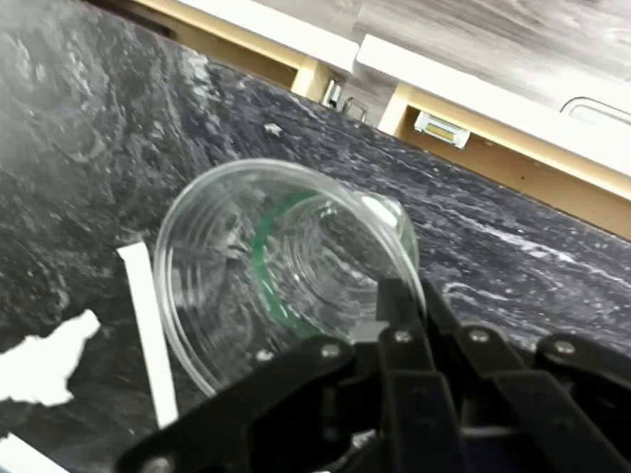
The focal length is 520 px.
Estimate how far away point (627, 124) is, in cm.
107.8
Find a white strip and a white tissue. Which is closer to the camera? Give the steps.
White strip: at (135, 255), depth ≈ 38.5 cm
White tissue: at (22, 374), depth ≈ 43.4 cm
Comparison: 38.5 < 43.4
Closer to the camera: white strip
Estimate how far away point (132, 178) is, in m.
0.381
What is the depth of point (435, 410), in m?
0.093
